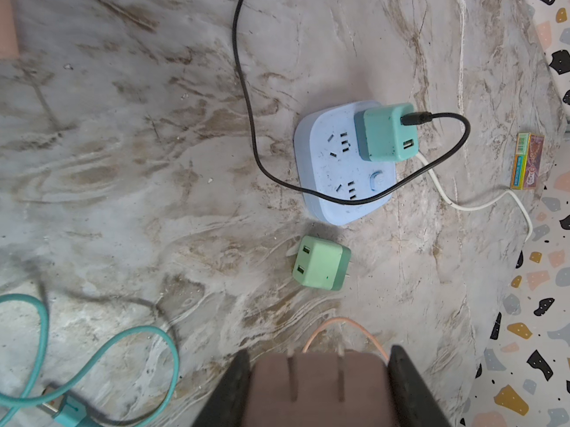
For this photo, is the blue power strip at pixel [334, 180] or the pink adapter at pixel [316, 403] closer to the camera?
the pink adapter
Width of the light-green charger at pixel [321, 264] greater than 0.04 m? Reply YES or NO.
YES
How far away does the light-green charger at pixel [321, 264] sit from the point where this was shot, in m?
~0.268 m
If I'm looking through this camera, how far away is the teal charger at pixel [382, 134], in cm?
~23.4 cm
